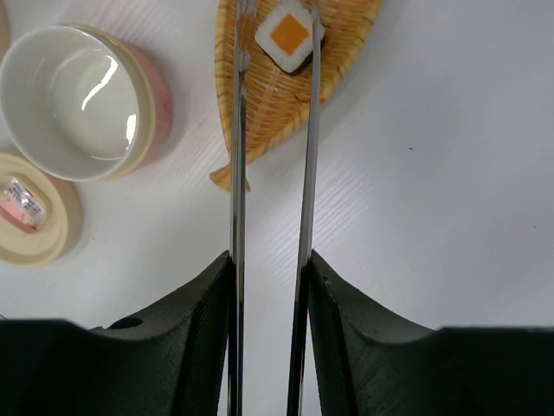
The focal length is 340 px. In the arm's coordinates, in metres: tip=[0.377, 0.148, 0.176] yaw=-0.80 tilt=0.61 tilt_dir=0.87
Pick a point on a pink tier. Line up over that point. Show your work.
Pink tier: pixel (157, 104)
Where the gripper would land: (283, 186)
Gap right in the image ~ -0.096 m
Gap up in the image ~ 0.069 m
Image right, in the arm's axes = (cos(yaw), sin(yaw)) = (cos(-0.80), sin(-0.80)) = (0.697, -0.717)
Image up, in the arm's axes = (-sin(yaw), cos(yaw)) = (0.717, 0.697)
Move = gap right * image right + gap up * image up = -0.096 * (0.697, -0.717) + 0.069 * (0.717, 0.697) = (-0.017, 0.117) m
Target = tip + move = (0.377, 0.148) + (-0.017, 0.117) = (0.360, 0.265) m
Distance to move = sqrt((-0.017)**2 + 0.117**2) = 0.118 m
Lined up before moving (within 0.02 m)? 0.118 >= 0.02, so no
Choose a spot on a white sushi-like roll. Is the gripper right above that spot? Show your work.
White sushi-like roll: pixel (290, 32)
Where the gripper would land: (283, 186)
Gap right in the image ~ 0.005 m
Gap up in the image ~ 0.118 m
Image right, in the arm's axes = (cos(yaw), sin(yaw)) = (cos(-0.80), sin(-0.80)) = (0.697, -0.717)
Image up, in the arm's axes = (-sin(yaw), cos(yaw)) = (0.717, 0.697)
Move = gap right * image right + gap up * image up = 0.005 * (0.697, -0.717) + 0.118 * (0.717, 0.697) = (0.088, 0.079) m
Target = tip + move = (0.377, 0.148) + (0.088, 0.079) = (0.465, 0.227) m
Distance to move = sqrt(0.088**2 + 0.079**2) = 0.118 m
Lined up (within 0.02 m)? 0.118 >= 0.02, so no
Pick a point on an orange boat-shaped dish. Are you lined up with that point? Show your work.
Orange boat-shaped dish: pixel (279, 95)
Where the gripper would land: (283, 186)
Gap right in the image ~ -0.004 m
Gap up in the image ~ 0.076 m
Image right, in the arm's axes = (cos(yaw), sin(yaw)) = (cos(-0.80), sin(-0.80)) = (0.697, -0.717)
Image up, in the arm's axes = (-sin(yaw), cos(yaw)) = (0.717, 0.697)
Move = gap right * image right + gap up * image up = -0.004 * (0.697, -0.717) + 0.076 * (0.717, 0.697) = (0.052, 0.056) m
Target = tip + move = (0.377, 0.148) + (0.052, 0.056) = (0.429, 0.204) m
Distance to move = sqrt(0.052**2 + 0.056**2) = 0.076 m
Lined up (within 0.02 m)? 0.076 >= 0.02, so no
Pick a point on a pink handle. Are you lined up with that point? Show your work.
Pink handle: pixel (10, 211)
Where the gripper would land: (283, 186)
Gap right in the image ~ -0.255 m
Gap up in the image ~ -0.028 m
Image right, in the arm's axes = (cos(yaw), sin(yaw)) = (cos(-0.80), sin(-0.80)) = (0.697, -0.717)
Image up, in the arm's axes = (-sin(yaw), cos(yaw)) = (0.717, 0.697)
Move = gap right * image right + gap up * image up = -0.255 * (0.697, -0.717) + (-0.028) * (0.717, 0.697) = (-0.198, 0.163) m
Target = tip + move = (0.377, 0.148) + (-0.198, 0.163) = (0.179, 0.311) m
Distance to move = sqrt((-0.198)**2 + 0.163**2) = 0.256 m
Lined up (within 0.02 m)? 0.256 >= 0.02, so no
